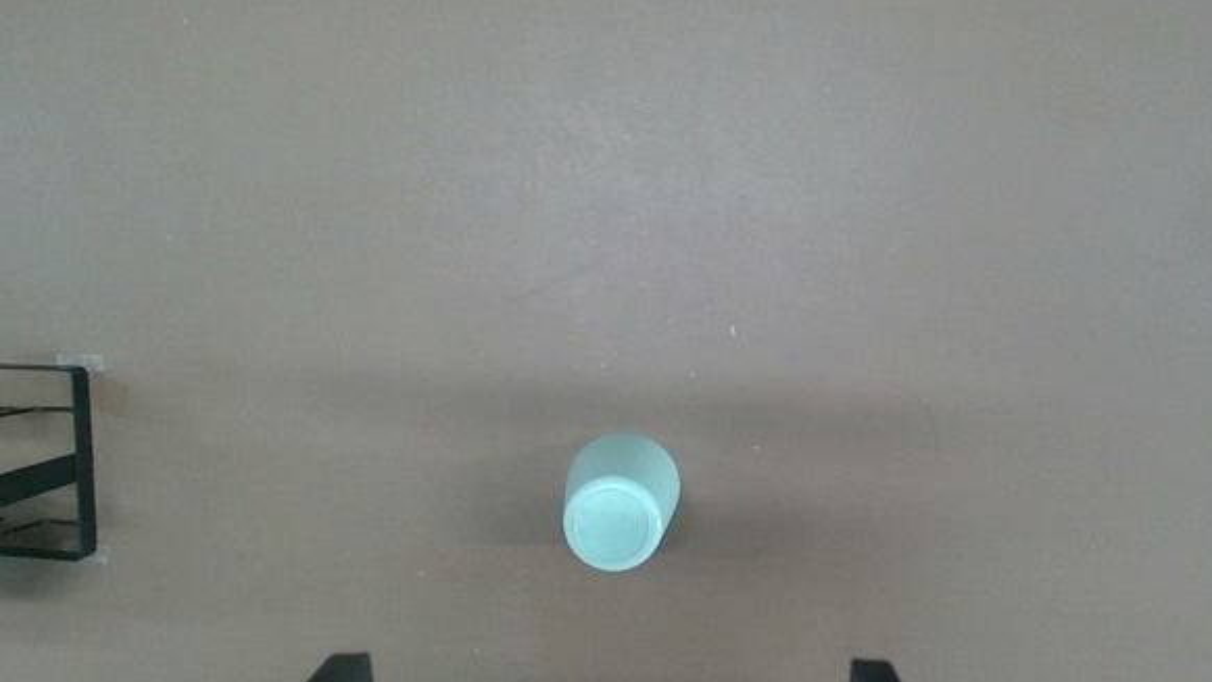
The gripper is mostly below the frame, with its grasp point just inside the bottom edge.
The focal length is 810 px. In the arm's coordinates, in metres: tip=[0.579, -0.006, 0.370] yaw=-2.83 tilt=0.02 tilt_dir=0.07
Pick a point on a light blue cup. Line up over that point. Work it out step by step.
Light blue cup: at (622, 484)
Spot straight below the gripper: (660, 411)
Offset right in the picture ≈ -0.019 m
Offset up in the picture ≈ -0.030 m
Picture right, in the arm's axes = (cos(yaw), sin(yaw)) = (cos(-2.83), sin(-2.83)) = (-0.952, -0.307)
Picture up, in the arm's axes = (-sin(yaw), cos(yaw)) = (0.307, -0.952)
Move = offset right * picture right + offset up * picture up = -0.019 * (-0.952, -0.307) + (-0.030) * (0.307, -0.952) = (0.009, 0.034) m
Goal = tip + move = (0.579, -0.006) + (0.009, 0.034) = (0.588, 0.028) m
Length of the move = sqrt(0.009^2 + 0.034^2) = 0.035 m
Lined up to begin with (within 0.02 m)? 0.035 >= 0.02, so no
